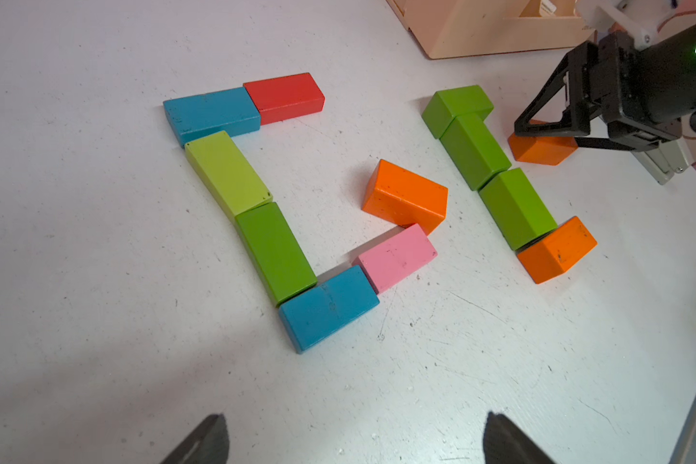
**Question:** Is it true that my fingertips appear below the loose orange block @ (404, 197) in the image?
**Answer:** Yes

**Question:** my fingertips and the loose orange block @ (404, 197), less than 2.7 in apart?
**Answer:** No

